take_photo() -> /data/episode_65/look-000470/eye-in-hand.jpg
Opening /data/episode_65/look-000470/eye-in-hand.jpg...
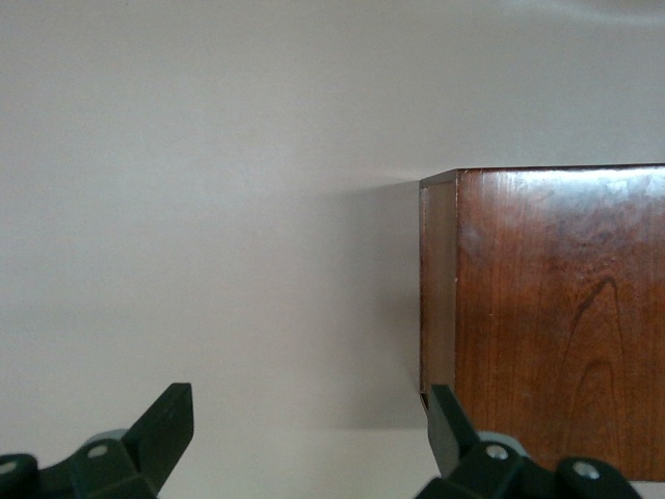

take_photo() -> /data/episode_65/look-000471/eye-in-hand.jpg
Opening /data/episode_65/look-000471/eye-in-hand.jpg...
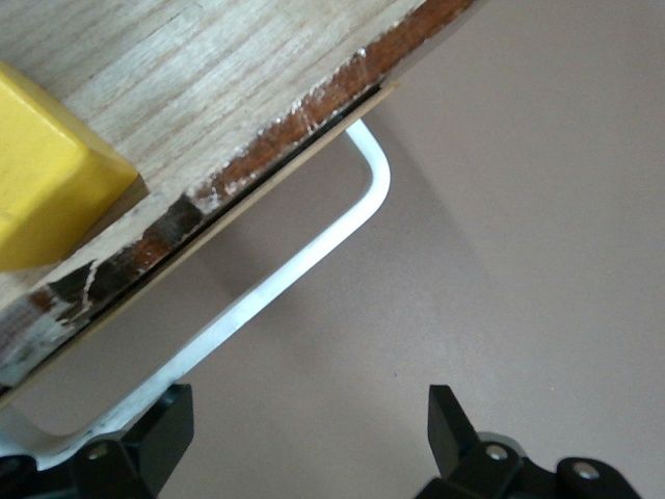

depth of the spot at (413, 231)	0.31 m
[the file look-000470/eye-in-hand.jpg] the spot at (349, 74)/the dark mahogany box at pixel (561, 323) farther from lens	The spot at (349, 74)
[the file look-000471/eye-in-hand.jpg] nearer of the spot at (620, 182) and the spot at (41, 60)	The spot at (41, 60)
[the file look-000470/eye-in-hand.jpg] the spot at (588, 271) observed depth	0.41 m
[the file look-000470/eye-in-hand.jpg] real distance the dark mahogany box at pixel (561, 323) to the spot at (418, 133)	0.34 m
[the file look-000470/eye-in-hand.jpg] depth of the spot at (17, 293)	0.65 m
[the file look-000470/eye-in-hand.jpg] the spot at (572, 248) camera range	0.41 m
